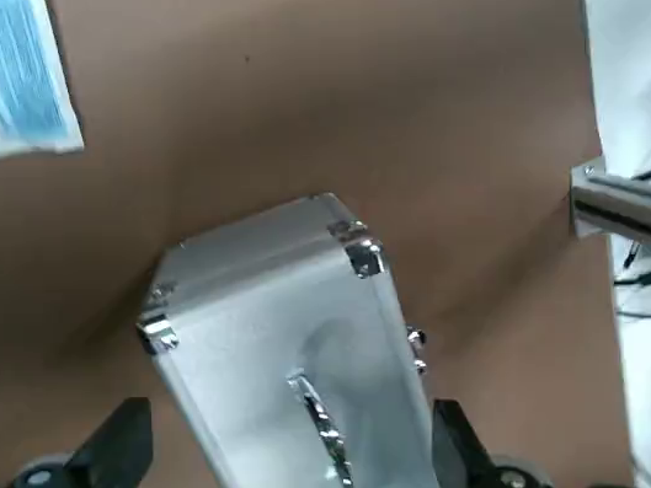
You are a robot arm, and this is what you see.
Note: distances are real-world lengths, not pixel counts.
For the log: distance between point (218, 475) and point (266, 231)? -> 17.4 centimetres.
What's the range from the camera to the case at (293, 354)? -> 29.8 centimetres.
What's the camera's distance to point (629, 262)? -> 53.0 centimetres.
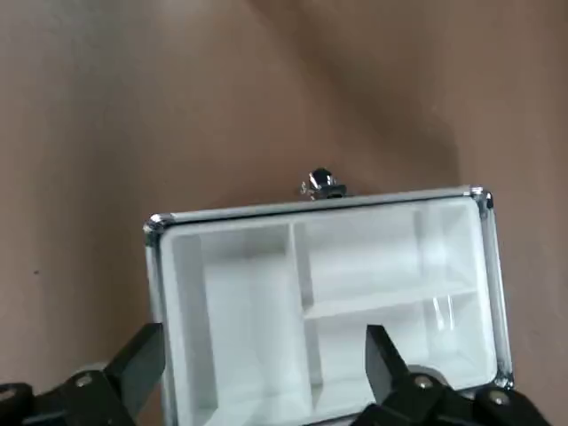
For the log: distance between point (111, 299) and the white compartmented partition at (337, 303)? -> 20.7 centimetres.
What's the range from the camera to the white compartmented partition at (337, 303)? -> 26.9 centimetres.
What's the camera's distance to point (333, 123)? -> 36.4 centimetres.
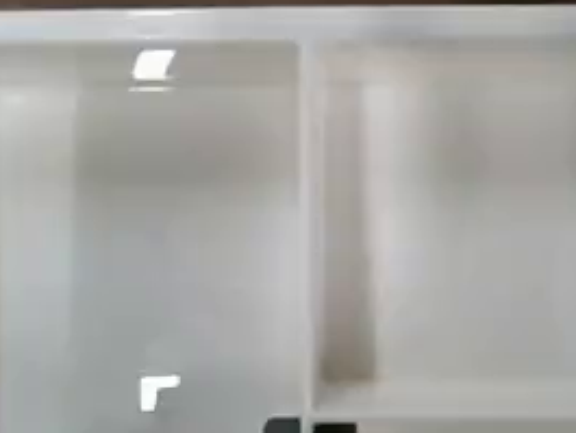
For the log: distance between the partition at (529, 220) and point (479, 64)? -> 3.9 centimetres.
What's the range from the camera to the partition at (529, 220)? -> 18.6 centimetres.
What's the camera's distance to point (479, 64)? -> 17.0 centimetres.
